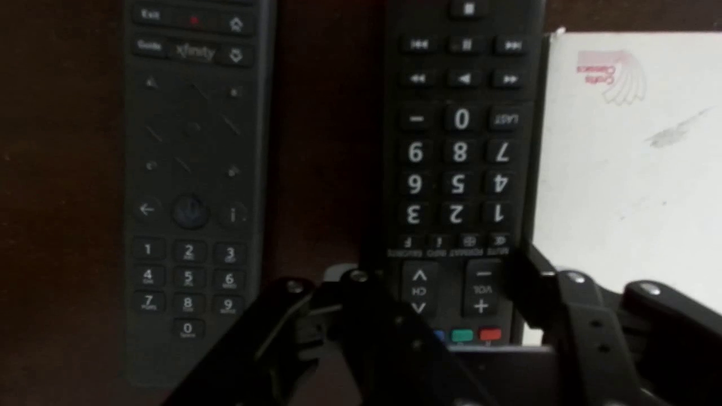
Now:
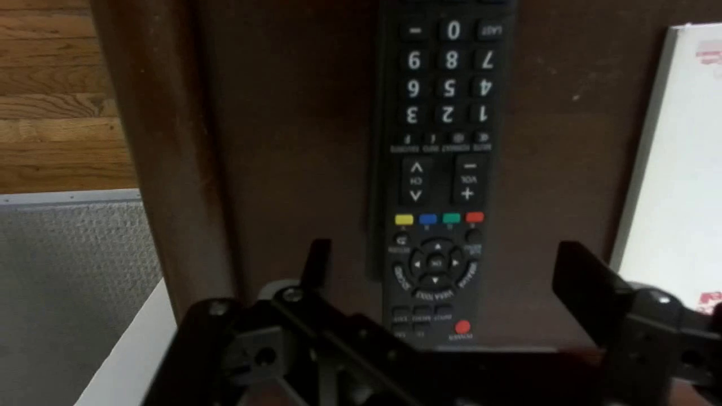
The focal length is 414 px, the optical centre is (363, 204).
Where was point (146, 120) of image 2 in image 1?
out of view
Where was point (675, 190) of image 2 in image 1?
[579, 256]
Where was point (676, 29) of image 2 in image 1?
[549, 37]
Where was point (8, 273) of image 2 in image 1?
out of view
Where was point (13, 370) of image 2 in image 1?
out of view
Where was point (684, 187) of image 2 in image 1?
[590, 253]
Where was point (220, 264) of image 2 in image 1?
out of view
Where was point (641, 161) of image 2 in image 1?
[529, 215]
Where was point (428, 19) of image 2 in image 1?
moved
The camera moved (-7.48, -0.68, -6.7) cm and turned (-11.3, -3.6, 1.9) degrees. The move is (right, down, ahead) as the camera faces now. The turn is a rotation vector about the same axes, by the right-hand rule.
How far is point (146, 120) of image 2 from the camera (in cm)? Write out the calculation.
Same point in image 1: out of view, so can't triangulate
Depth ≈ 18.8 cm
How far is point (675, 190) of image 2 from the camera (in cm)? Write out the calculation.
Same point in image 1: (579, 256)
Lens distortion: small
Without the rotation = (579, 256) rotated by (11.3, 3.6, -1.9) degrees = (613, 167)
Shift in x = 613 - 675 = -62 px
Pixels from centre = 613 - 363 = 250 px
Depth = (focal length · move right - pixels from centre · move ahead) / shift = (414 · (-7.48) - 250 · (-6.7)) / (-62) = (-3096.72 - (-1675)) / (-62) = -1421.72 / (-62) = 22.9 cm
